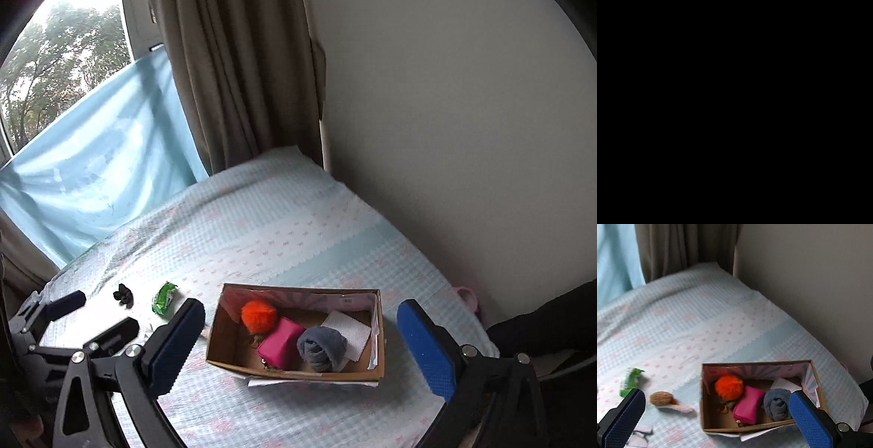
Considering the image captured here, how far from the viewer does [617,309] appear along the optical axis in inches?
24.02

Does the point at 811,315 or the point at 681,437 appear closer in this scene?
the point at 681,437

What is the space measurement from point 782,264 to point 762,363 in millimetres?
531

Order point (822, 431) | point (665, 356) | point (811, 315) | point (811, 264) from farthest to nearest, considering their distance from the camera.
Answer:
point (811, 315), point (811, 264), point (665, 356), point (822, 431)

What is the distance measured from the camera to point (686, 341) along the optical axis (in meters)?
0.578

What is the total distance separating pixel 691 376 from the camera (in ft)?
1.623

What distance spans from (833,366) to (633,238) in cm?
106.7

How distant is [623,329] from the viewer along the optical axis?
0.578 meters

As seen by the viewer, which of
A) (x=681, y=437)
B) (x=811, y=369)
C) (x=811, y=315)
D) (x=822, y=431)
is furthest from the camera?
(x=811, y=315)

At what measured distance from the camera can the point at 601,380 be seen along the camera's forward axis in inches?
17.17

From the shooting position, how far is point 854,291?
521mm

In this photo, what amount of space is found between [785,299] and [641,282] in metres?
0.787

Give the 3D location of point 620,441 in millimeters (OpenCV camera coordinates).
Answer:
(-58, 55, 61)

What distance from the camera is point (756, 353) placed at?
1.876 ft

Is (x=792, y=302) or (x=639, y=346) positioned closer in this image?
(x=639, y=346)

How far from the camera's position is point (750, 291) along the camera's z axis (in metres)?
0.823

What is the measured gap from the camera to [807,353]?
591 mm

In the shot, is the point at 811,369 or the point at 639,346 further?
the point at 639,346

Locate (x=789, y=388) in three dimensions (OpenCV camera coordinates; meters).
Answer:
(0.165, 0.153, 0.474)

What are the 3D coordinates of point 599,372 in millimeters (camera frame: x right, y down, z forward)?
(-472, 125, 451)

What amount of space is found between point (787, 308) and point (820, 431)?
0.841 meters

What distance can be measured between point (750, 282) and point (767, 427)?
0.830m
